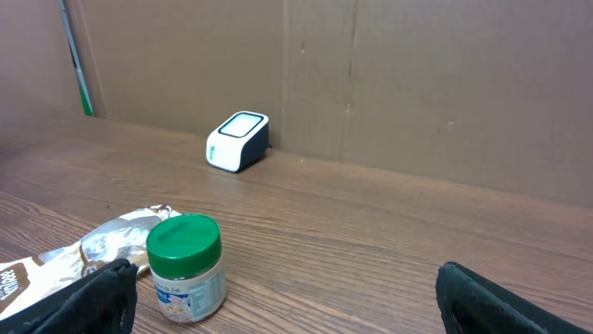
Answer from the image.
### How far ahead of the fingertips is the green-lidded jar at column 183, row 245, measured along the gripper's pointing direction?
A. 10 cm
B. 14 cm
B

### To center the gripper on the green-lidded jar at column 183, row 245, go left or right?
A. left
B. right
A

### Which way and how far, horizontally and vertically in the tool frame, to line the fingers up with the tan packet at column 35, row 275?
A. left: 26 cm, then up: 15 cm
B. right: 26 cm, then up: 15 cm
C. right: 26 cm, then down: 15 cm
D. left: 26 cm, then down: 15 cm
D

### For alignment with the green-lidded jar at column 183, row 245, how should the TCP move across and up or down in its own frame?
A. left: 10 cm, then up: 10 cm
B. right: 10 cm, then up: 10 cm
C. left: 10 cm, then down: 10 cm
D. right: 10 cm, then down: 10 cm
C

